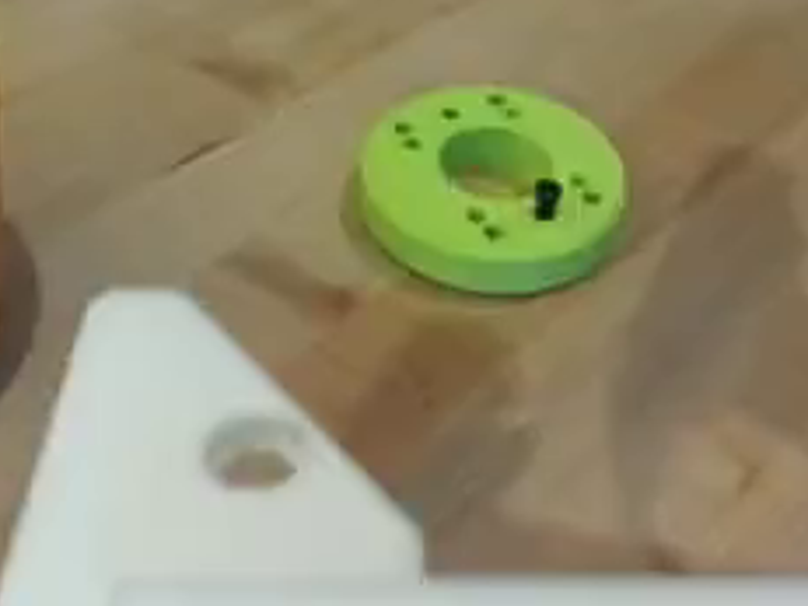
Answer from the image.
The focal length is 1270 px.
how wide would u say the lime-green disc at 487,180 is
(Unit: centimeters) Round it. 9 centimeters
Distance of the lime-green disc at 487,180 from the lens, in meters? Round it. 0.44 meters
